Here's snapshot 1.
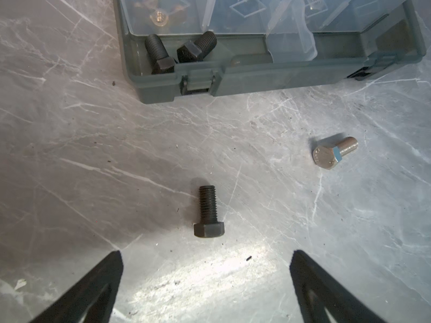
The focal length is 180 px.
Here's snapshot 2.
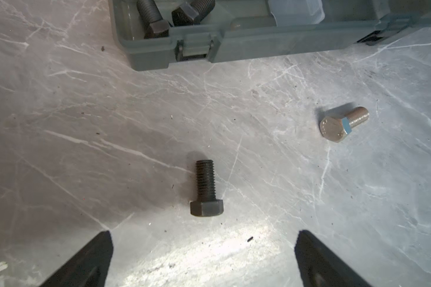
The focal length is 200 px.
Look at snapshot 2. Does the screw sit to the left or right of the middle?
Right.
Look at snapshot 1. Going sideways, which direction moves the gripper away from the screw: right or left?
Left.
